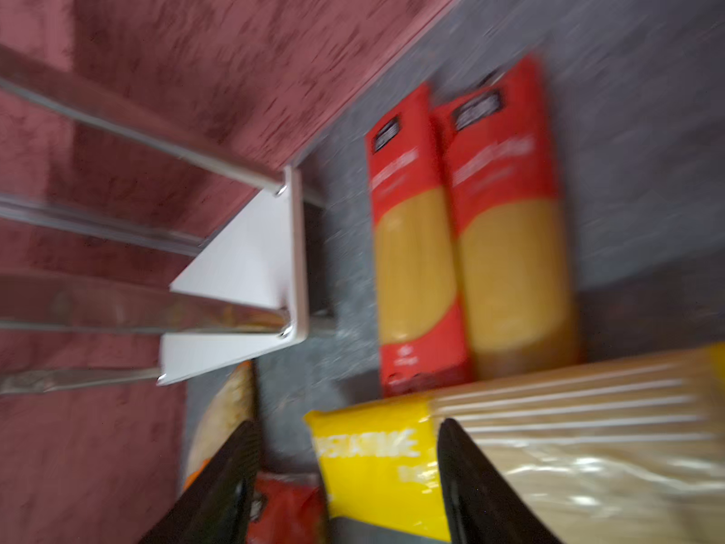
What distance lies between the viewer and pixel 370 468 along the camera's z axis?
235mm

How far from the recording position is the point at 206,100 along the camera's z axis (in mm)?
403

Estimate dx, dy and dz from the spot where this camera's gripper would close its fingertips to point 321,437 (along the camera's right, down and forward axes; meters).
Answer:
(-0.030, 0.090, 0.181)

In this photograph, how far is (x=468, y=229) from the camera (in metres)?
0.227

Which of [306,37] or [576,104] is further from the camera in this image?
[306,37]

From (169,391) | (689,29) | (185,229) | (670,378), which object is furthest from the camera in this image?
(185,229)

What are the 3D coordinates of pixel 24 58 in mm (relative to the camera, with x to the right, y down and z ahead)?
(-249, -147, 205)

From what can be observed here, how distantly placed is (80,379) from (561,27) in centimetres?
77.1

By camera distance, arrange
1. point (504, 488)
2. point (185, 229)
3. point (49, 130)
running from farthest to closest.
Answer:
1. point (185, 229)
2. point (49, 130)
3. point (504, 488)

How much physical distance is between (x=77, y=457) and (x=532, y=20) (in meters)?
0.908

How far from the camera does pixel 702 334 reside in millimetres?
165

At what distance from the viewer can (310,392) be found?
1.200 feet

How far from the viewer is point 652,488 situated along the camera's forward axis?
13.7 centimetres

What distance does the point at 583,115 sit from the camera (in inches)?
8.33

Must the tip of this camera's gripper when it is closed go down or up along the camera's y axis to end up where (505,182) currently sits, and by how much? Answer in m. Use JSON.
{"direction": "up", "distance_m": 0.103}

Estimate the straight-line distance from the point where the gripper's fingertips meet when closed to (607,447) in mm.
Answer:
129

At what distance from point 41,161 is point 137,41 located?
33.7cm

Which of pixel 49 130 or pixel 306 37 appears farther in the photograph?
pixel 49 130

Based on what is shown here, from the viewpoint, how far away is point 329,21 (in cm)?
33.0

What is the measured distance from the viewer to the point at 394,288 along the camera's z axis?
26.5 cm

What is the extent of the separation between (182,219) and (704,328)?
2.656 ft

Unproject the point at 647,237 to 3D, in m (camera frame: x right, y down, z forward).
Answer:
(0.159, -0.018, 0.183)

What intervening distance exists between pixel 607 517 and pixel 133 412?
79.6cm

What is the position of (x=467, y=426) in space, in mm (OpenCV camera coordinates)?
(59, 83, 182)

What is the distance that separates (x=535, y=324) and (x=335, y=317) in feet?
0.707

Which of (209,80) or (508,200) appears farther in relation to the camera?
(209,80)

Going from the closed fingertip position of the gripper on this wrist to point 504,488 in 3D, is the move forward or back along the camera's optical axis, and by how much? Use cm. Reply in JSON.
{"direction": "back", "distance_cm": 2.6}
